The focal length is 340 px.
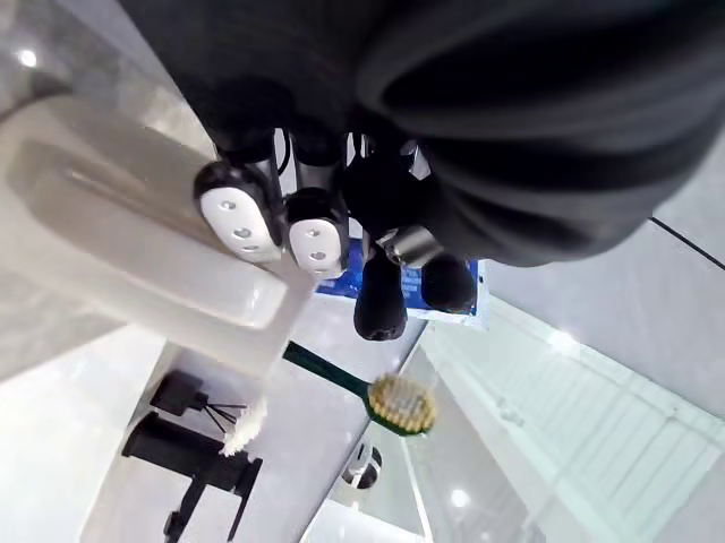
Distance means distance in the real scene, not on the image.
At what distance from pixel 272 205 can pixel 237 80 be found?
33mm

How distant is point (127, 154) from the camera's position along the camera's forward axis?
0.103 metres

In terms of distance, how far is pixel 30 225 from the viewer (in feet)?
0.320

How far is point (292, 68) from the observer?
0.199 feet

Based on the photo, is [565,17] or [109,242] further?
[109,242]

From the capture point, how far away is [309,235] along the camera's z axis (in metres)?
0.095

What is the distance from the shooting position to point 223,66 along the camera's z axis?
0.061 m

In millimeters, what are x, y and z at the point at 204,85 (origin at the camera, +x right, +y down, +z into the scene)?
(-32, -38, 66)

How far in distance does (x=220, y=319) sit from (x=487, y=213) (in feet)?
0.281

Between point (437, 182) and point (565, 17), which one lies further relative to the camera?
point (437, 182)

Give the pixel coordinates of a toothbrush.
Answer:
[399,404]

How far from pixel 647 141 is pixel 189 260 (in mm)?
107

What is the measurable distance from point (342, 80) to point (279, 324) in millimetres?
78

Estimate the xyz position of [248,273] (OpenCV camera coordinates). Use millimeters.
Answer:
(-38, -3, 106)

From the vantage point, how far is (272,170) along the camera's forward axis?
0.091 metres

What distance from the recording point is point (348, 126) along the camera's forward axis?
7.7cm

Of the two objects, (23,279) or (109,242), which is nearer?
(109,242)

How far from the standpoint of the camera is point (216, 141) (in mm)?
81
